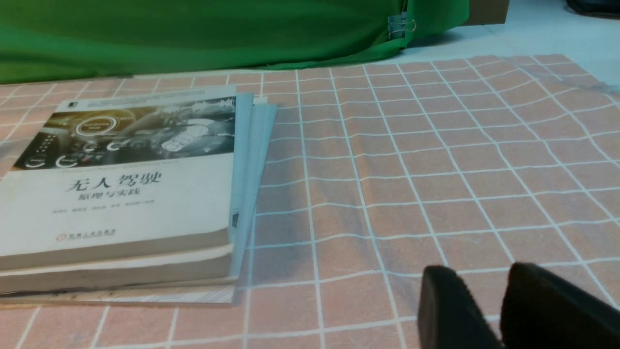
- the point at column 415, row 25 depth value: 578 millimetres
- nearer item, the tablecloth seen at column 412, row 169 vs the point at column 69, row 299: the point at column 69, row 299
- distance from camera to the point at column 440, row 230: 319 millimetres
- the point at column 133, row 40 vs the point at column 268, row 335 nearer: the point at column 268, row 335
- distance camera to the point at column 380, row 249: 307 millimetres
